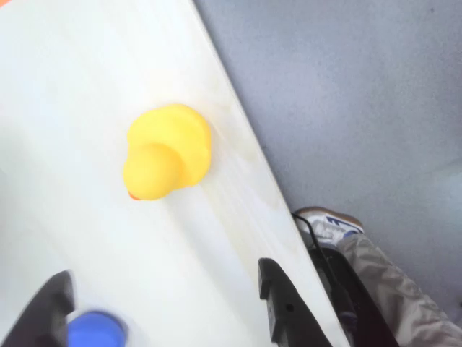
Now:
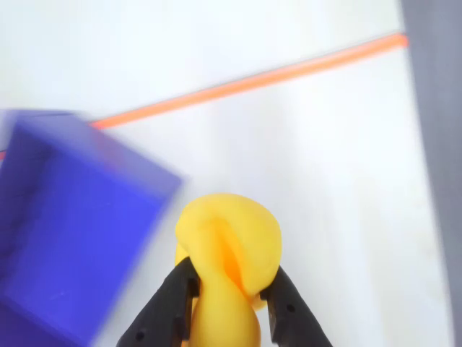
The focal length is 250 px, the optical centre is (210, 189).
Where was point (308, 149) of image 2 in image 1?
[113, 84]
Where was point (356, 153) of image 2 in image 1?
[163, 80]
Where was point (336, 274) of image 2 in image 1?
[171, 214]
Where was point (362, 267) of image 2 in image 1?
[194, 201]
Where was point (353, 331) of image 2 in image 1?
[200, 266]
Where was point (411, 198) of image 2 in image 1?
[225, 120]
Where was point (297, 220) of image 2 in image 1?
[120, 167]
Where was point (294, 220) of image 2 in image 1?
[117, 168]
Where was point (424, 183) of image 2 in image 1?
[235, 102]
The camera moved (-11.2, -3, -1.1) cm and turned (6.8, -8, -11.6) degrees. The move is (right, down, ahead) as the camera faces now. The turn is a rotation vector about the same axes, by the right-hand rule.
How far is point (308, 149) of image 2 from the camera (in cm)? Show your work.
In image 1: (113, 84)
Lens distortion: small
With the camera's turn undone = (113, 84) rotated by (-6.8, 8, 11.6) degrees = (172, 108)
Shift in x = 172 - 308 = -136 px
Pixels from centre = 172 - 210 = -38 px
Depth = (focal length × move right - pixels from centre × move ahead) / shift = (250 × (-11.2) - (-38) × (-1.1)) / (-136) = (-2800 - 41.8) / (-136) = -2841.8 / (-136) = 20.9 cm
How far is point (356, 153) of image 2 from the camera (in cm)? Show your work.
In image 1: (163, 80)
Lens distortion: small
With the camera's turn undone = (163, 80) rotated by (-6.8, 8, 11.6) degrees = (218, 111)
Shift in x = 218 - 356 = -138 px
Pixels from centre = 218 - 210 = 8 px
Depth = (focal length × move right - pixels from centre × move ahead) / shift = (250 × (-11.2) - 8 × (-1.1)) / (-138) = (-2800 - (-8.8)) / (-138) = -2791.2 / (-138) = 20.2 cm
